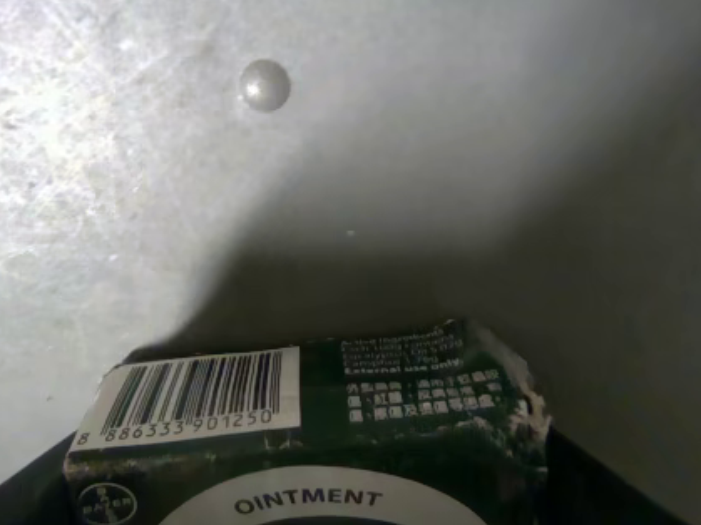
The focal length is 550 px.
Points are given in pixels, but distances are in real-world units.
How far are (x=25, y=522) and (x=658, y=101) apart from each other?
0.10 metres

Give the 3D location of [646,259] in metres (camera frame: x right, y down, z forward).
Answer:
(0.045, 0.000, 0.087)

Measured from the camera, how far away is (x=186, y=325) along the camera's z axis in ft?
0.28

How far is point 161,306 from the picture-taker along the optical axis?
8.5 cm

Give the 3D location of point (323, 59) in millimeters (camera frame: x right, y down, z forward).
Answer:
(-4, -27, 72)

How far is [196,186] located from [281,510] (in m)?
0.05

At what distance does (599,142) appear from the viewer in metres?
0.08

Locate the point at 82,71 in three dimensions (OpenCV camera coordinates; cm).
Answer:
(-3.6, -2.6, 7.0)

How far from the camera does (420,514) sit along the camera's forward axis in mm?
69

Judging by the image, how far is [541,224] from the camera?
3.29 inches

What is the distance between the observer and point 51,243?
0.261 feet

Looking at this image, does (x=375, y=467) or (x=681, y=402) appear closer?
(x=375, y=467)

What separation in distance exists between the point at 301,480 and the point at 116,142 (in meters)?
0.05

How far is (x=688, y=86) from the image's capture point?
76 mm

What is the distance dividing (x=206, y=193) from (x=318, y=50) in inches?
1.00

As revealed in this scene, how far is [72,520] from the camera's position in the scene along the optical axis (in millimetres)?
71

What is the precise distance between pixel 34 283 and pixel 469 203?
0.224ft

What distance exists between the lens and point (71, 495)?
68 mm

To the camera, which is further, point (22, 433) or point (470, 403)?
point (22, 433)

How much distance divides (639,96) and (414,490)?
0.06m
